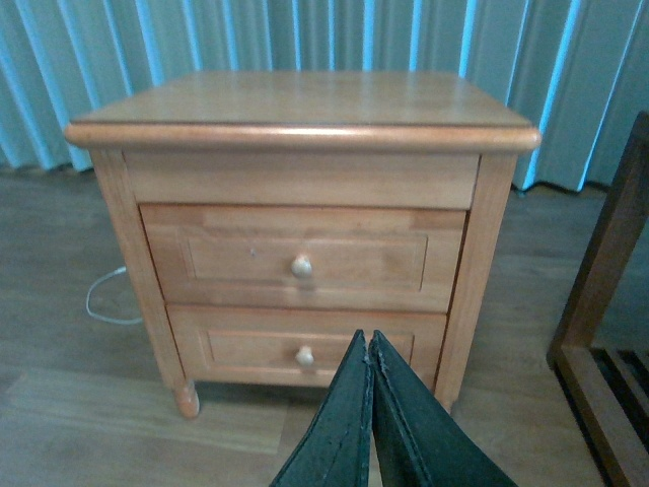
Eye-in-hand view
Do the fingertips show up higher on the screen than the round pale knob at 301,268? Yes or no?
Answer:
No
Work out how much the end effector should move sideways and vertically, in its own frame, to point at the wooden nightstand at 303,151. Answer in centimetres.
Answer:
Left by 3.1 cm; down by 4.9 cm
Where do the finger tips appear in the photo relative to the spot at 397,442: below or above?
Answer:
Above
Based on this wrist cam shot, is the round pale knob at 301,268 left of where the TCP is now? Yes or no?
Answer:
Yes
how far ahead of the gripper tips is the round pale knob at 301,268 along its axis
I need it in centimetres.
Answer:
About 32.2 cm
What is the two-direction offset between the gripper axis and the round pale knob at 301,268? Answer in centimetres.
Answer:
Left by 3.7 cm; down by 18.8 cm
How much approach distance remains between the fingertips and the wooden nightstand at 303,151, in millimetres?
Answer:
About 321 mm
